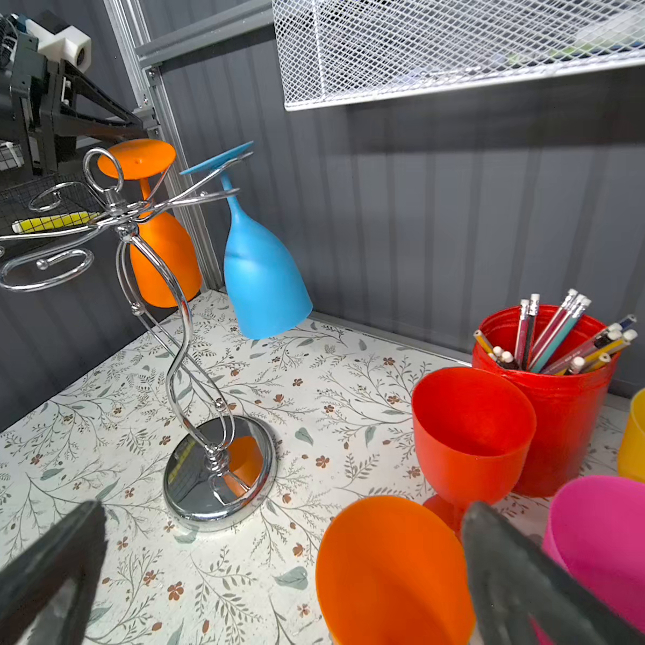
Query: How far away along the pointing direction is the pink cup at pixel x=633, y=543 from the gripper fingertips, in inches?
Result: 2.8
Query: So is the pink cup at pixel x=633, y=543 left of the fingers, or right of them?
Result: right
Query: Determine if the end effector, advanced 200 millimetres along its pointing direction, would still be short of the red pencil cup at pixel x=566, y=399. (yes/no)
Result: No
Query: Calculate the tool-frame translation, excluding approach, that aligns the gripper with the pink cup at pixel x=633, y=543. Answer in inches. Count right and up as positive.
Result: 8.3, -4.9
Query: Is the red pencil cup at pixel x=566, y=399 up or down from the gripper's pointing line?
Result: down
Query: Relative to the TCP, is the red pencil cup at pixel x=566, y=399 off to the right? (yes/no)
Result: Yes
